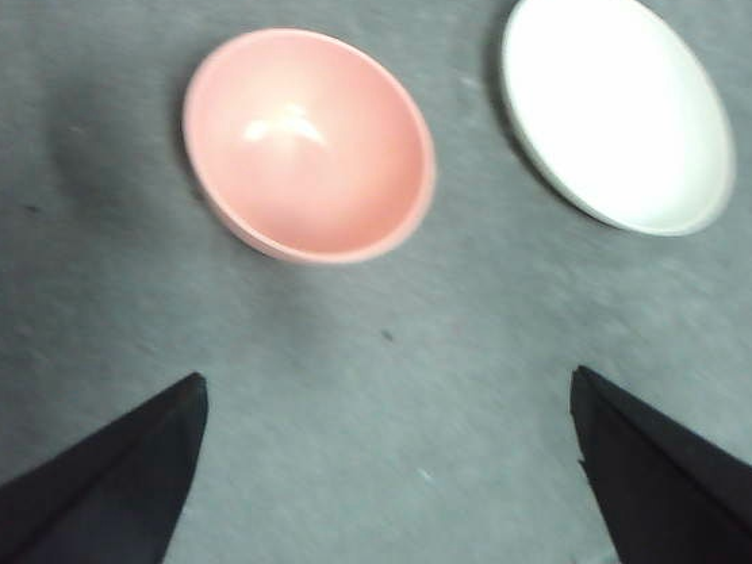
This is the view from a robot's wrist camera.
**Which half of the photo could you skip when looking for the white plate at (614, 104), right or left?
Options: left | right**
left

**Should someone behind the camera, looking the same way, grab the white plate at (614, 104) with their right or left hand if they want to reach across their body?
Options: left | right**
left

